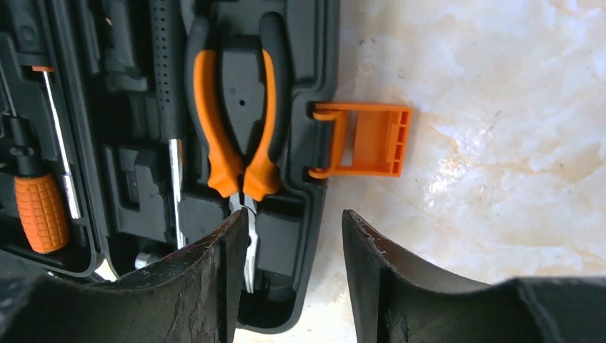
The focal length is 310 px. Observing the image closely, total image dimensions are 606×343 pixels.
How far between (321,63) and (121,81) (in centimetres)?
12.4

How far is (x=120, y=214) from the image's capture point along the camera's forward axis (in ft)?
0.67

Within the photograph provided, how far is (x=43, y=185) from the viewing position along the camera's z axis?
222 millimetres

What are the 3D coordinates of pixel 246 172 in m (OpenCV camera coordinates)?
(-0.031, -0.001, 0.168)

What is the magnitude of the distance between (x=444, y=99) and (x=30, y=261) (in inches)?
12.93

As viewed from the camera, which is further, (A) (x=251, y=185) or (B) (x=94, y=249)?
(B) (x=94, y=249)

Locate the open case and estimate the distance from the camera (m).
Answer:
(324, 58), 0.132 m

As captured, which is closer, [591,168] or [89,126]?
[591,168]

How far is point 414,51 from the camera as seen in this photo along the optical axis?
14.8 cm

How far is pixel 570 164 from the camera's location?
144 millimetres

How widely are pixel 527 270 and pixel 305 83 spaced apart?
154 mm

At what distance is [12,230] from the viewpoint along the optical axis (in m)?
0.26

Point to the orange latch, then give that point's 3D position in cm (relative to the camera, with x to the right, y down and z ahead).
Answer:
[364,139], at (3.2, -1.8, 16.3)

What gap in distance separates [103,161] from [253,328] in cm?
14.2

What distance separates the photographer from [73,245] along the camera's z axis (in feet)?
0.81

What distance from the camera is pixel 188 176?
18.8cm

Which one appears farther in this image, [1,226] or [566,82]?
[1,226]

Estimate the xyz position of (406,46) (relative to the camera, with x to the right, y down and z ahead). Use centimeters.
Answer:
(5.0, -6.1, 14.8)

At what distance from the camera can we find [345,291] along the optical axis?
204 millimetres
